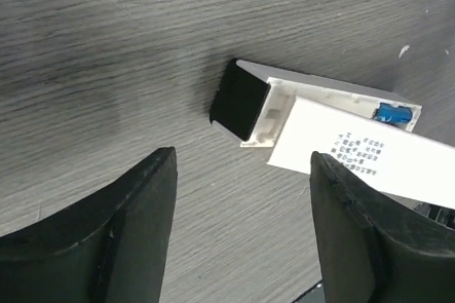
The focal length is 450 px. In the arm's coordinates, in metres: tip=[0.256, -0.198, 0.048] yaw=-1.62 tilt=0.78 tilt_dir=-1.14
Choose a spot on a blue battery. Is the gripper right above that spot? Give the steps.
Blue battery: at (402, 116)
Spot straight below the gripper: (181, 114)
Offset right in the image ≈ 0.126 m
Offset up in the image ≈ -0.042 m
Image right, in the arm's axes = (cos(yaw), sin(yaw)) = (cos(-1.62), sin(-1.62)) = (-0.049, -0.999)
Image up, in the arm's axes = (-sin(yaw), cos(yaw)) = (0.999, -0.049)
Move = offset right × image right + offset up × image up = 0.126 × (-0.049, -0.999) + (-0.042) × (0.999, -0.049) = (-0.048, -0.124) m
New position = tip + move = (0.256, -0.198) + (-0.048, -0.124) = (0.208, -0.322) m
Distance to move = √((-0.048)² + (-0.124)²) = 0.133 m
Lined up (within 0.02 m)? 0.133 ≥ 0.02, so no
